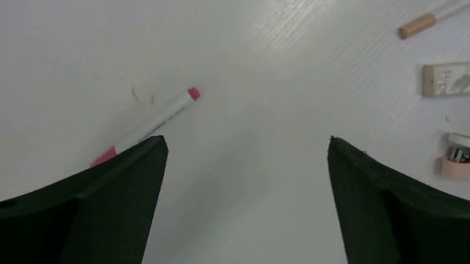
The white pen at pixel (150,126) sits, compared with the sleeved eraser at pixel (455,79), to the left in the photo.
Along the image's vertical axis, the sleeved eraser at pixel (455,79) is displaced from the white pen at pixel (150,126) in this direction: up.
